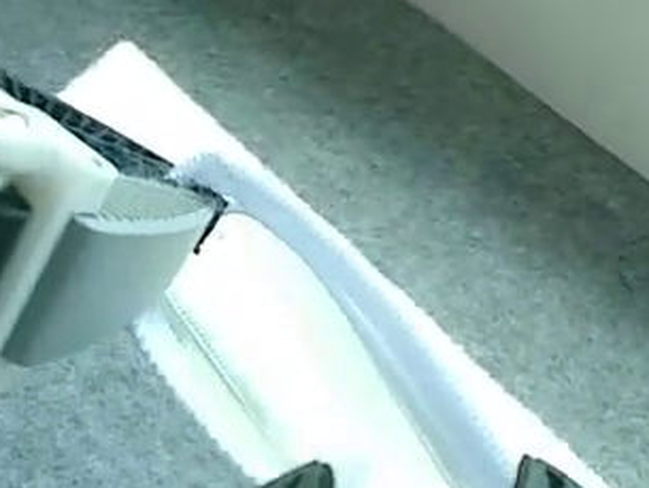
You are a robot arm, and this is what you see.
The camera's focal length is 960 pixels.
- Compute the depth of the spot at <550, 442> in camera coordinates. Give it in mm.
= 396
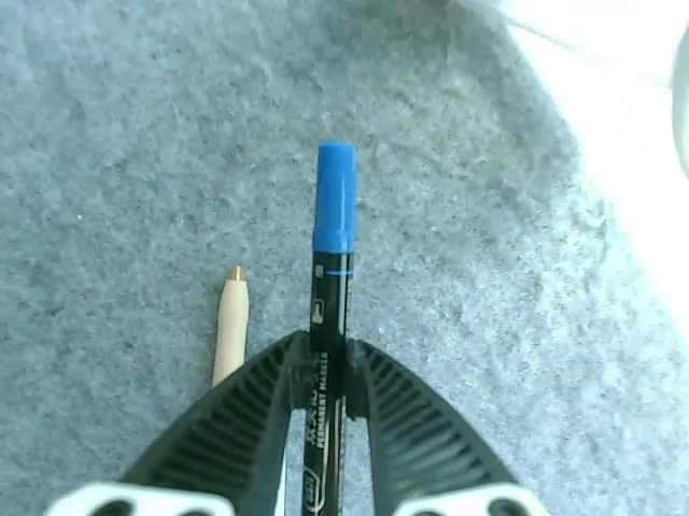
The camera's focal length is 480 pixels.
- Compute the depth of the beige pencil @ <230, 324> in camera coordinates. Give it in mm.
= 180
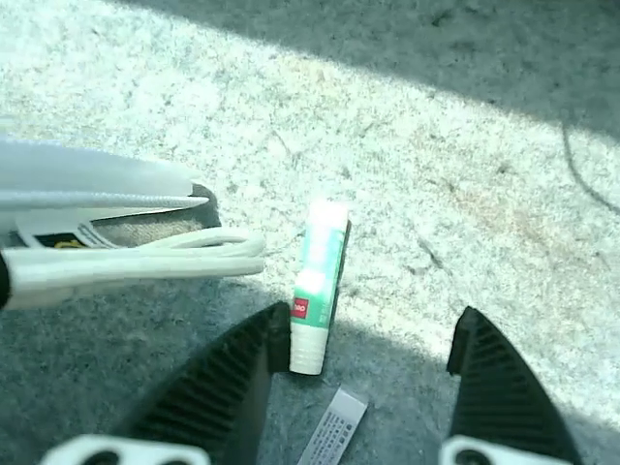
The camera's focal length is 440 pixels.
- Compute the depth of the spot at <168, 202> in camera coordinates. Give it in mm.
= 211
